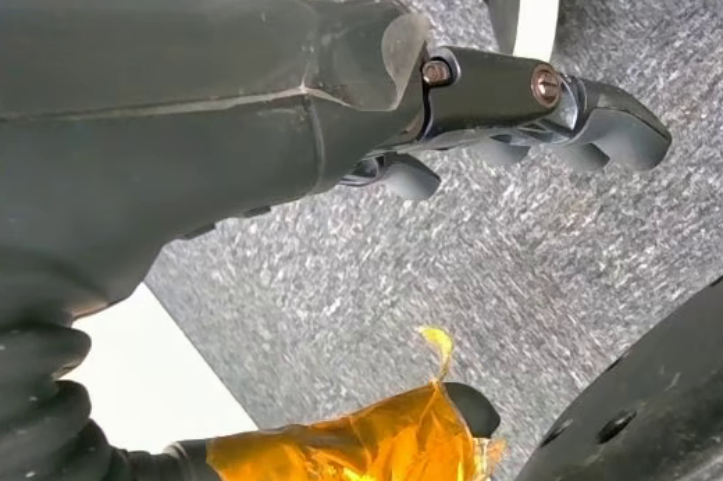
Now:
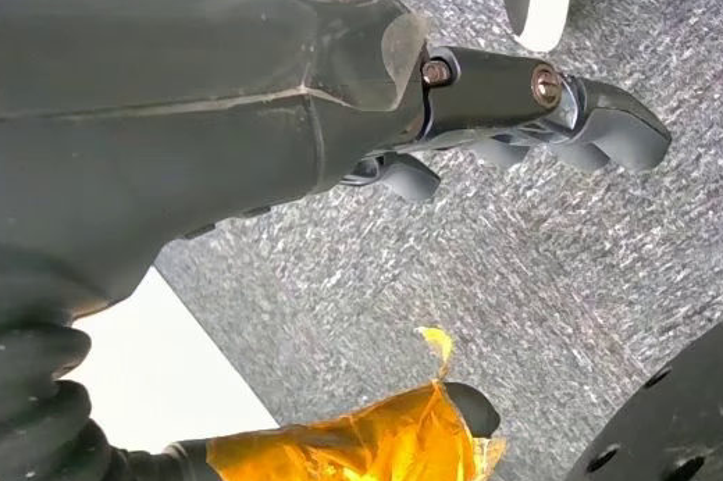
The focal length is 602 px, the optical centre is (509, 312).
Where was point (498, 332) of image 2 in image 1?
[496, 356]
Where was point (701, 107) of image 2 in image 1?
[689, 127]
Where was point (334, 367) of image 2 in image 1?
[334, 396]
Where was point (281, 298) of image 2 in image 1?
[282, 327]
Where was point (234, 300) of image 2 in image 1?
[235, 331]
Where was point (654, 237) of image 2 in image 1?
[648, 256]
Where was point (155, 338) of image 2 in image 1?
[157, 370]
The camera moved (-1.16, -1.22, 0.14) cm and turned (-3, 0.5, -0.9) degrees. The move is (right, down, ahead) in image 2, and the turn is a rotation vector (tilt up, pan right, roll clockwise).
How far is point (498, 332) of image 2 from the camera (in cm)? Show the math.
In image 1: (496, 356)
Lens distortion: small
Corrected for the turn = (496, 356) rotated by (3, -0.5, 0.9) degrees = (490, 324)
Parallax in x = 490 - 498 = -8 px, too small to triangulate
Estimated depth ≈ 89.9 cm
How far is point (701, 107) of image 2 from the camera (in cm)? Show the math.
In image 1: (689, 127)
Lens distortion: small
Corrected for the turn = (689, 127) rotated by (3, -0.5, 0.9) degrees = (690, 95)
Parallax in y = 95 - 107 = -12 px
Pixels from centre = 95 - 312 = -217 px
Depth = (focal length · move down - pixels from centre · move ahead) / parallax = (602 · (-1.22) - (-217) · 0.14) / (-12) = (-734.44 - (-30.38)) / (-12) = -704.06 / (-12) = 58.7 cm
